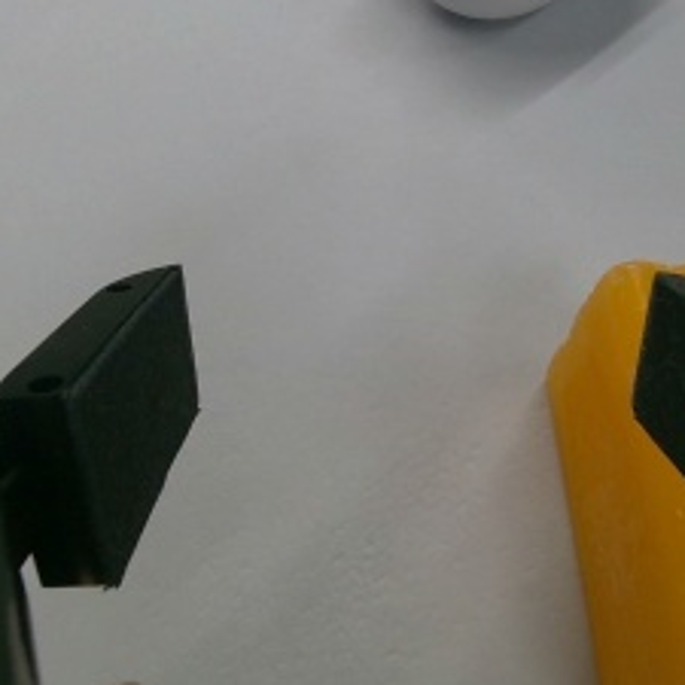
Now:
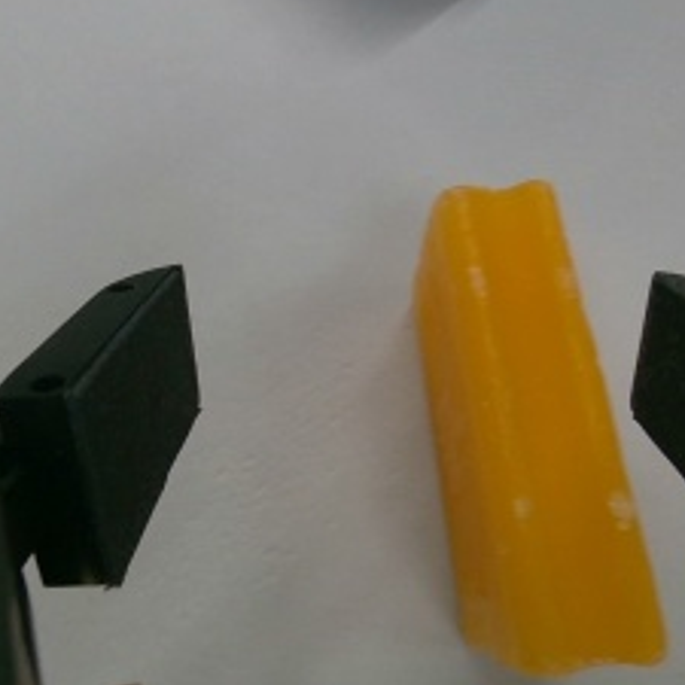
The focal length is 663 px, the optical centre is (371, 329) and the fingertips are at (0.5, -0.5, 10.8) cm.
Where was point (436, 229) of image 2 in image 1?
[602, 303]
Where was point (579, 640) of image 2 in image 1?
out of view
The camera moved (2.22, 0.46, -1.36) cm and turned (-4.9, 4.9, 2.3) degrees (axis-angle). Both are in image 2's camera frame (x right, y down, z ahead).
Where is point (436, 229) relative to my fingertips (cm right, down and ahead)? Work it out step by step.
Same point in image 1: (602, 303)
Lens distortion: small
With the camera's turn undone = (602, 303) rotated by (4.9, -4.9, -2.3) degrees = (539, 239)
Parallax in x = 539 - 436 = 103 px
Pixels from centre = 539 - 371 = 168 px
Depth = (focal length * move right - pixels from centre * move ahead) / parallax = (663 * 2.22 - 168 * (-1.36)) / 103 = (1471.86 - (-228.48)) / 103 = 1700.34 / 103 = 16.5 cm
Right of the camera = (x - centre x) * depth / focal length = (436 - 371) * 16.5 / 663 = 1.6 cm
Down from the camera = (y - centre y) * depth / focal length = (229 - 329) * 16.5 / 663 = -2.5 cm
Offset = (right, down, depth) - fingertips = (1.6, -2.5, 16.5) - (0.5, -0.5, 10.8) = (1.1, -2.0, 5.7) cm
Between the fingers? no
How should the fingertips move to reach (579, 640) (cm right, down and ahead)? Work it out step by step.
Same point in image 1: out of view, so can't triangulate
Depth ~ 12.2 cm
Right of the camera = (x - centre x) * depth / focal length = (579 - 371) * 12.2 / 663 = 3.8 cm
Down from the camera = (y - centre y) * depth / focal length = (640 - 329) * 12.2 / 663 = 5.7 cm
Offset = (right, down, depth) - fingertips = (3.8, 5.7, 12.2) - (0.5, -0.5, 10.8) = (3.3, 6.2, 1.4) cm
Between the fingers? no
